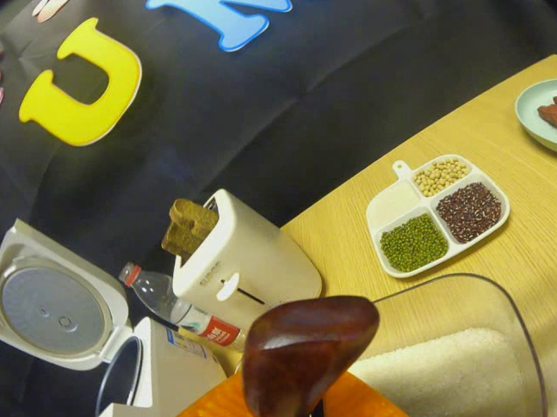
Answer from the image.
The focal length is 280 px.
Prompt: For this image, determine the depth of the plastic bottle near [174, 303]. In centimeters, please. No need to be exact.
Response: ~31 cm

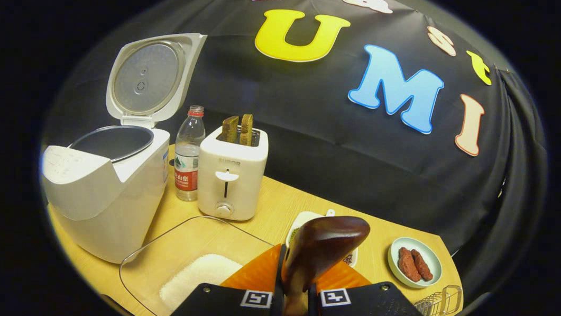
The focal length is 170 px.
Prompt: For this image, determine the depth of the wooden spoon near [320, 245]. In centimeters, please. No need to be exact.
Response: ~6 cm

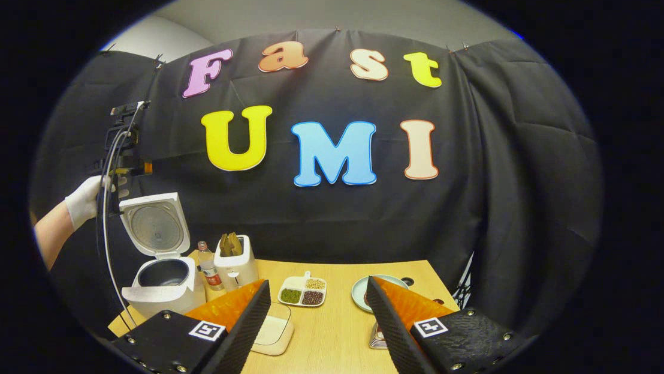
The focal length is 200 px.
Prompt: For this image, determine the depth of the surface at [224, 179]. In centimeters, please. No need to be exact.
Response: ~76 cm

